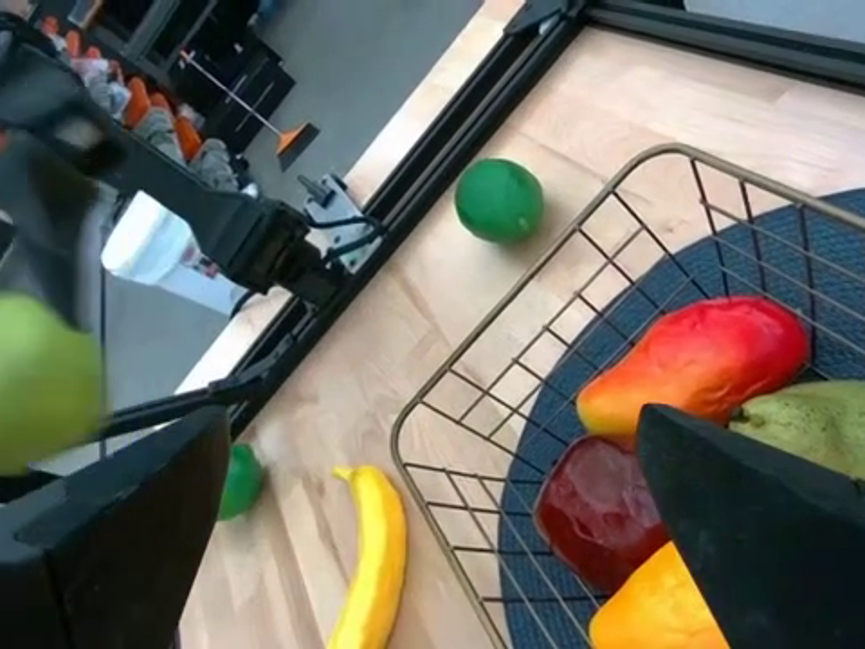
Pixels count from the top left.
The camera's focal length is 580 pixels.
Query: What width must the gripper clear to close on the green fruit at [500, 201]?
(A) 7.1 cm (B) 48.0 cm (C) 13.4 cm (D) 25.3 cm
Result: A
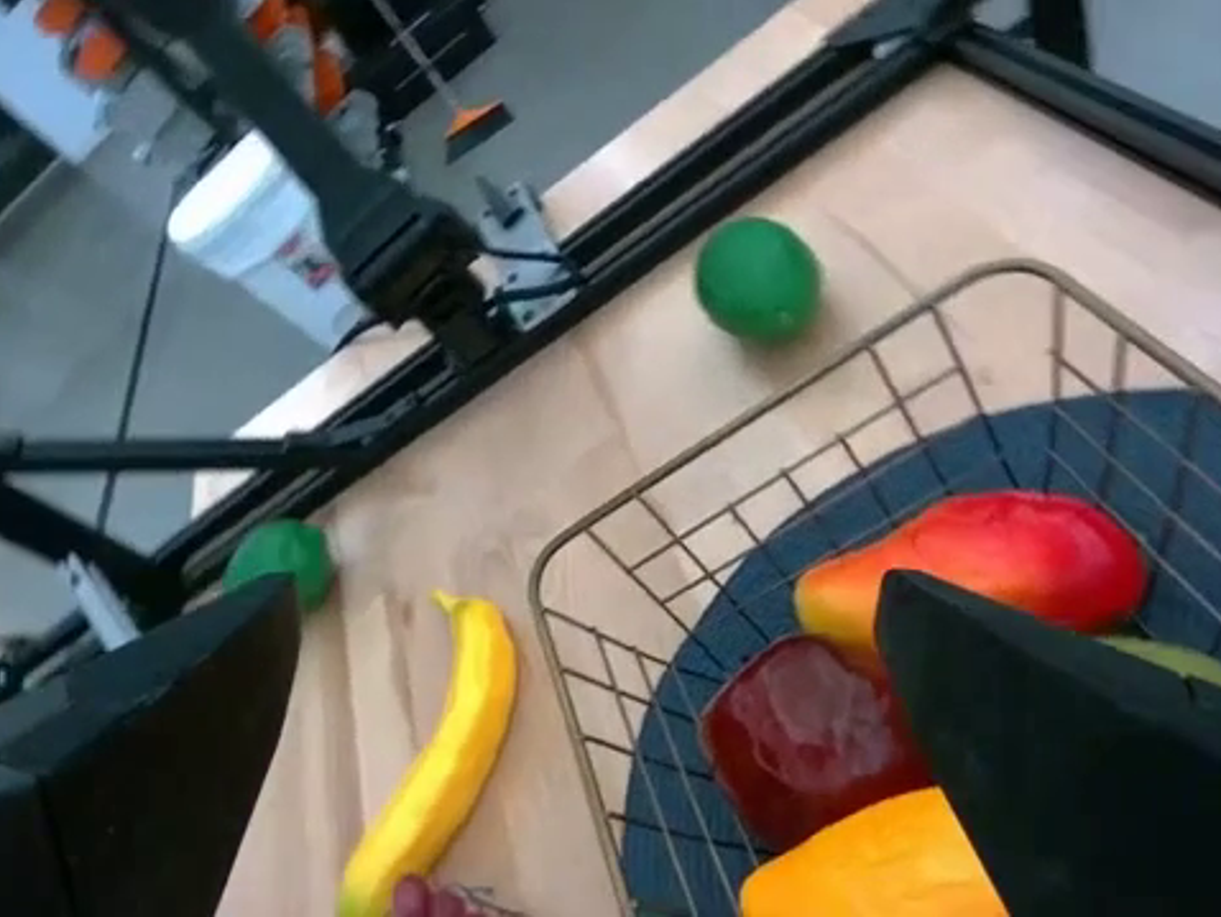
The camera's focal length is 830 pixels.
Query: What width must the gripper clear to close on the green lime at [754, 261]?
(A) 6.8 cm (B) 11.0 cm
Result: A
